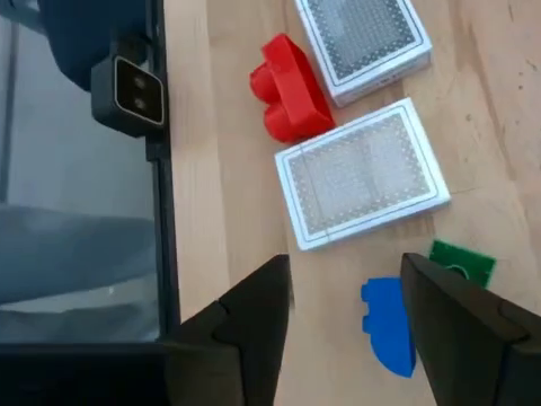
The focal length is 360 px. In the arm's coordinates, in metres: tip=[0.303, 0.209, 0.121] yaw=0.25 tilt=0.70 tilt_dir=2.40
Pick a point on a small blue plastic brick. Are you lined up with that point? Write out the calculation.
Small blue plastic brick: pixel (389, 323)
Going straight down, the gripper lands at: (408, 274)
Error right in the picture: about -0.005 m
Error up in the picture: about -0.024 m
Picture right, in the arm's axes = (cos(yaw), sin(yaw)) = (cos(0.25), sin(0.25)) = (0.969, 0.247)
Picture up, in the arm's axes = (-sin(yaw), cos(yaw)) = (-0.247, 0.969)
Move = error right * picture right + error up * picture up = -0.005 * (0.969, 0.247) + (-0.024) * (-0.247, 0.969) = (0.001, -0.024) m
Target = tip + move = (0.303, 0.209) + (0.001, -0.024) = (0.304, 0.185) m
Distance to move = sqrt(0.001^2 + (-0.024)^2) = 0.024 m
Lined up (within 0.02 m)? 0.024 >= 0.02, so no
